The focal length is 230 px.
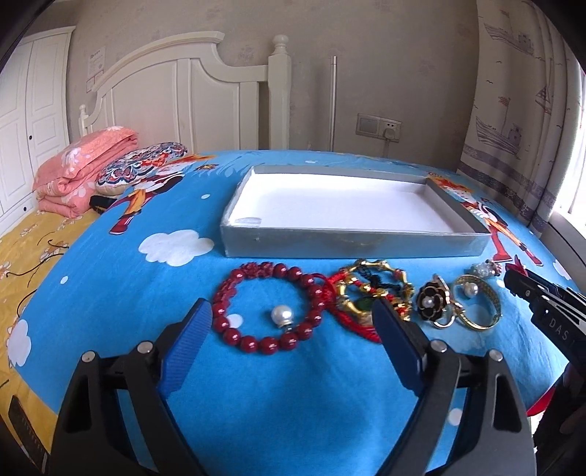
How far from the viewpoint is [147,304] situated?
0.149 meters

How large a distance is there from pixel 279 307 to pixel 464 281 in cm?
17.3

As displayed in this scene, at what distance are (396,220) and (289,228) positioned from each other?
15.4cm

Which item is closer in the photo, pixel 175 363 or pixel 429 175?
pixel 175 363

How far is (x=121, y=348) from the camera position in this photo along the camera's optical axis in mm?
113

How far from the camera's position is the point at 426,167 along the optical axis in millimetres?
533

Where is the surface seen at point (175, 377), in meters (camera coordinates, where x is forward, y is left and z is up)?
(0.066, 0.044, -0.051)

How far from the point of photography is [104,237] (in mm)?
222

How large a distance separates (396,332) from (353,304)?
74 millimetres

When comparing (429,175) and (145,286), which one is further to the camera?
(429,175)

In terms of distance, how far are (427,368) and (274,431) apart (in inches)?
3.25

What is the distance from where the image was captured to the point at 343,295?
0.151 metres

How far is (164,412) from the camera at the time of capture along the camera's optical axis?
4.0 cm

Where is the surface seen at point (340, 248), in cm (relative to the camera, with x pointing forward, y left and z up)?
(19.3, -4.2, -0.6)

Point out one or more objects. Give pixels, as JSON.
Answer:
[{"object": "red bead bracelet", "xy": [269, 307]}]

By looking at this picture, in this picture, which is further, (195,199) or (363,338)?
(195,199)

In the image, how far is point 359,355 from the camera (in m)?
0.125

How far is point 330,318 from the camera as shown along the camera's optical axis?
0.150 m
